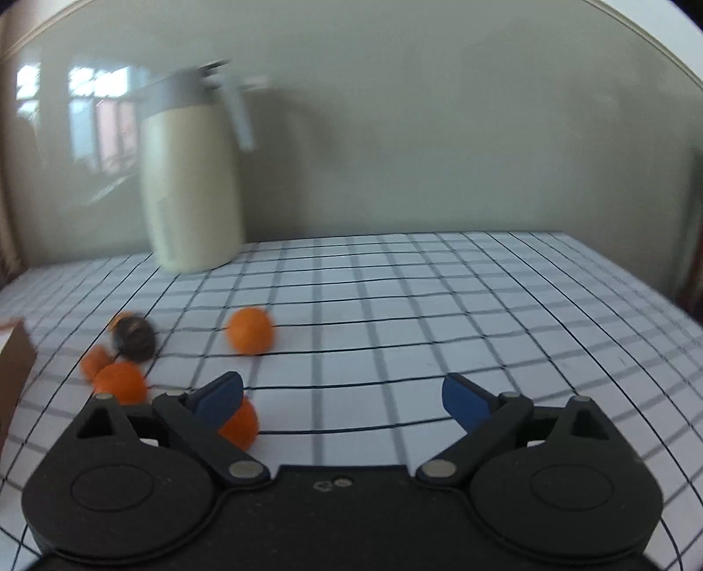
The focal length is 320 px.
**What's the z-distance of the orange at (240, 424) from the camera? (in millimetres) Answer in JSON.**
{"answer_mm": 148}

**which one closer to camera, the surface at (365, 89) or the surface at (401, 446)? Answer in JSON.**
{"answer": "surface at (401, 446)"}

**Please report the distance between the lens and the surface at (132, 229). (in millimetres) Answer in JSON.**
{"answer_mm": 490}

